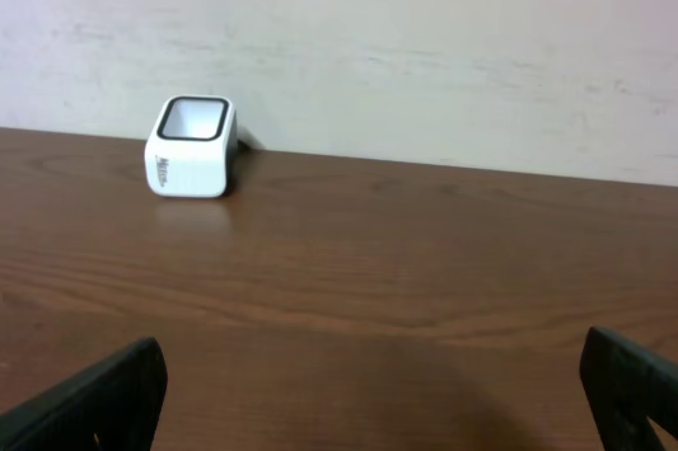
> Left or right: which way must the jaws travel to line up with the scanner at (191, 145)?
Aligning the TCP with the scanner at (191, 145) requires a shift to the left.
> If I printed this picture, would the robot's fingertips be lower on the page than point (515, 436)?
No.
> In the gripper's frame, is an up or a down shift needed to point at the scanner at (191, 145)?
In the tool frame, the vertical direction toward the scanner at (191, 145) is down.
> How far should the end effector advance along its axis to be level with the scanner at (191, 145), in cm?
Only counting the approach direction, the scanner at (191, 145) is forward of the fingertip plane by 36.8cm.
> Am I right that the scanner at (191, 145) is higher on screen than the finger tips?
Yes.
